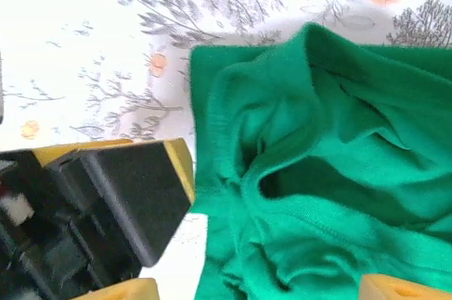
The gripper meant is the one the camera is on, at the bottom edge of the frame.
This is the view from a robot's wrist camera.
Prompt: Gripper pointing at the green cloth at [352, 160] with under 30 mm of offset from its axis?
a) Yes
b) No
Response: b

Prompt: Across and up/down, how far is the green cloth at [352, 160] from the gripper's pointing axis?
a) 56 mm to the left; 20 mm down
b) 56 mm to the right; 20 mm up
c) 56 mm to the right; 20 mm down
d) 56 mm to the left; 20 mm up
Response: c

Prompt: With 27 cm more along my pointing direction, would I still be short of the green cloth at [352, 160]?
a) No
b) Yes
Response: a

